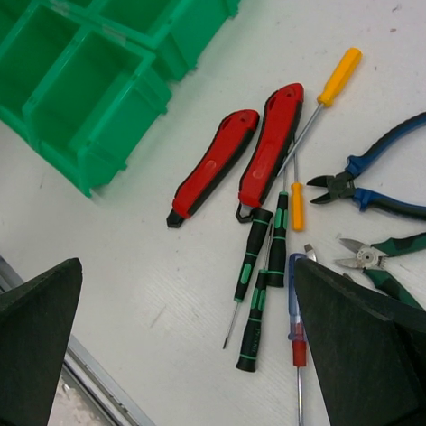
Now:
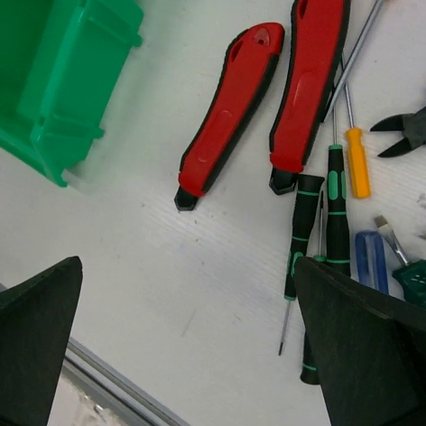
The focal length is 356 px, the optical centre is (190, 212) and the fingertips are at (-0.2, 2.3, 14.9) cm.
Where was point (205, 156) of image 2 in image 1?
[193, 189]
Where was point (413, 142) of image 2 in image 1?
[332, 194]
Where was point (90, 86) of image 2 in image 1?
[126, 131]
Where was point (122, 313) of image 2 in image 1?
[107, 305]
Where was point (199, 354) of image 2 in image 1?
[161, 344]
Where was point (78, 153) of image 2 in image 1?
[105, 177]
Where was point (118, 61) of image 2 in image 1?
[148, 120]
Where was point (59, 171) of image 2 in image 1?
[88, 185]
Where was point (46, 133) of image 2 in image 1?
[89, 152]
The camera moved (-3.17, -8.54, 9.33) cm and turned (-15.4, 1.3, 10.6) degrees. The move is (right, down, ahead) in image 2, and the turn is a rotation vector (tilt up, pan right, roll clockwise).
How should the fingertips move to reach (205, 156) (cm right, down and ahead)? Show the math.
Same point in image 1: (193, 189)
Lens distortion: small
With the camera's turn undone = (193, 189) rotated by (15.4, -1.3, -10.6) degrees = (171, 90)
Parallax in y = 90 − 156 = -66 px
Pixels from centre = 90 − 212 = -122 px
Depth = (focal length × move down − pixels from centre × move ahead) ÷ parallax = (356 × (-8.54) − (-122) × 9.33) ÷ (-66) = (-3040.24 − (-1138.26)) ÷ (-66) = -1901.98 ÷ (-66) = 28.8 cm
Right of the camera = (x − centre x) × depth ÷ focal length = (205 − 190) × 28.8 ÷ 356 = 1.2 cm
Down from the camera = (y − centre y) × depth ÷ focal length = (156 − 212) × 28.8 ÷ 356 = -4.5 cm
Offset = (right, down, depth) − fingertips = (1.2, -4.5, 28.8) − (-0.2, 2.3, 14.9) = (1.4, -6.8, 13.9) cm
Would the fingertips close on that exact spot? no
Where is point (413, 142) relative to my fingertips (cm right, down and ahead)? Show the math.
Same point in image 1: (332, 194)
Lens distortion: small
With the camera's turn undone = (332, 194) rotated by (15.4, -1.3, -10.6) degrees = (316, 68)
Parallax in x = 316 − 413 = -97 px
Pixels from centre = 316 − 190 = 126 px
Depth = (focal length × move right − pixels from centre × move ahead) ÷ parallax = (356 × (-3.17) − 126 × 9.33) ÷ (-97) = (-1128.52 − 1175.58) ÷ (-97) = -2304.1 ÷ (-97) = 23.8 cm
Right of the camera ≈ 15.1 cm
Down from the camera ≈ -4.8 cm
Offset = (right, down, depth) − fingertips = (15.1, -4.8, 23.8) − (-0.2, 2.3, 14.9) = (15.3, -7.1, 8.9) cm
Would the fingertips close on that exact spot? no
